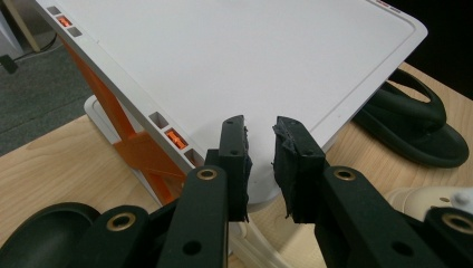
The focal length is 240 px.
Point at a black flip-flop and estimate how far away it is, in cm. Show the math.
Pixel: (412, 122)
Edges: (398, 153), (440, 100)
Size in pixels = sqrt((440 - 398)**2 + (153 - 100)**2) = 68 px
Real size ~ 9.5 cm
Depth = focal length * real size / size in pixels = 240 * 9.5 / 68 = 33.5 cm
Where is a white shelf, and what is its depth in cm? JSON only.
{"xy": [234, 61], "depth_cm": 15.9}
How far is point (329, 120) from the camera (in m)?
0.124
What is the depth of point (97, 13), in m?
0.166
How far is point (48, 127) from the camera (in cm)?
99.6
